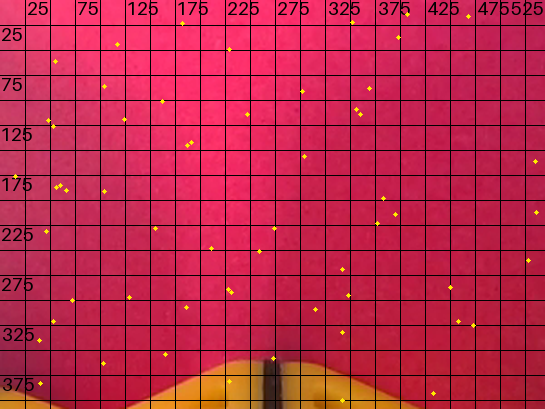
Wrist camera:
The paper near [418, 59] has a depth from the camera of 7 centimetres.
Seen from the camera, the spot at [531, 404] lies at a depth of 7 centimetres.
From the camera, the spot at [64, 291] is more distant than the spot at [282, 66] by 5 centimetres.
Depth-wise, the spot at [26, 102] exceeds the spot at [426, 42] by 5 centimetres.
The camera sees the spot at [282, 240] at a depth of 9 centimetres.
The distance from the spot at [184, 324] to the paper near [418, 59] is 6 centimetres.
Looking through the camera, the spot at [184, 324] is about 11 centimetres away.
